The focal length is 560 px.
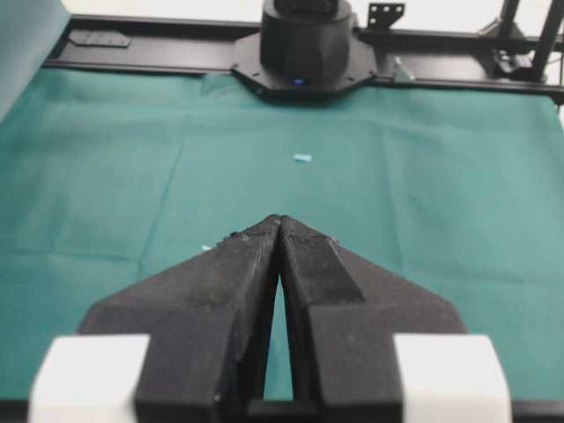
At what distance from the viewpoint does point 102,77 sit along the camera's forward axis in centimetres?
71.4

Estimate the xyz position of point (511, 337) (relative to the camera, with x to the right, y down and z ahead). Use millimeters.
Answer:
(176, 96, 411)

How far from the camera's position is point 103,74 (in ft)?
2.35

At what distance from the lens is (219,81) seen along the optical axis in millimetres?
709

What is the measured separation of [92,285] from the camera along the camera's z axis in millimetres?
447

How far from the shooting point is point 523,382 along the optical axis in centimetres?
38.0

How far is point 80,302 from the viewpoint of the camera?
435mm

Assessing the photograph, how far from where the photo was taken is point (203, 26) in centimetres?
77.2

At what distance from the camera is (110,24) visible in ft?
2.56

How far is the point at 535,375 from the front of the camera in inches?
15.15
